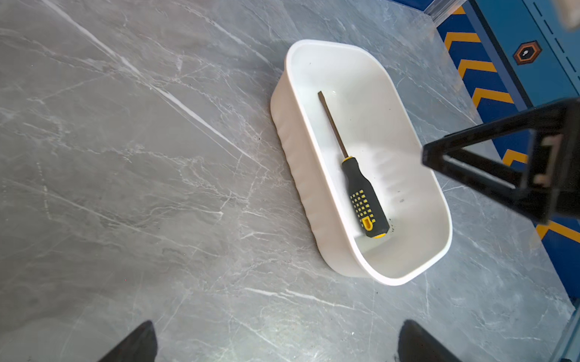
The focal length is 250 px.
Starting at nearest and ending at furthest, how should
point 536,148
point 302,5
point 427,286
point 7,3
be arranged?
point 536,148 → point 7,3 → point 427,286 → point 302,5

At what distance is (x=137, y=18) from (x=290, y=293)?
0.298 metres

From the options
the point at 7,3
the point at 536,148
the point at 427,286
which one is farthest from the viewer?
the point at 427,286

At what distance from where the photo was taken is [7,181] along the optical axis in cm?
16.2

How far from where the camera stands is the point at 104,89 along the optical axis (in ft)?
0.705

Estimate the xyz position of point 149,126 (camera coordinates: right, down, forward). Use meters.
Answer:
(-0.126, -0.046, 0.223)

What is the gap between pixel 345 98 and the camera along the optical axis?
0.372 metres

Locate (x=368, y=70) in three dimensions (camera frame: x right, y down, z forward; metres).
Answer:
(0.101, -0.133, 0.335)

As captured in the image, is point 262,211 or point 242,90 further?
point 242,90

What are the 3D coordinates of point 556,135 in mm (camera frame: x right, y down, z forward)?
(149, -23, 147)

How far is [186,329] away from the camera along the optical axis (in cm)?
18.3

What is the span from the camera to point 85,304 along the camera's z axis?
0.160 metres

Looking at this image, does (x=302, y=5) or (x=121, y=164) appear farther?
(x=302, y=5)

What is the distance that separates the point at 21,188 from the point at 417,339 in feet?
0.805

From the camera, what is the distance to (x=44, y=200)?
0.554 ft

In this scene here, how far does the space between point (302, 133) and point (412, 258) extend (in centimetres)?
16.9

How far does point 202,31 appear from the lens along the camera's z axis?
291 mm

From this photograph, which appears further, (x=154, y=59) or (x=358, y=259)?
(x=154, y=59)

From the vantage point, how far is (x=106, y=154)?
0.650 ft

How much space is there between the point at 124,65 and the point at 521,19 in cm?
80.3

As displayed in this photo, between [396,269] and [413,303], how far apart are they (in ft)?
0.318

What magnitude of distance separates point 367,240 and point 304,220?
8.8 cm

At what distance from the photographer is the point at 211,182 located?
0.234m
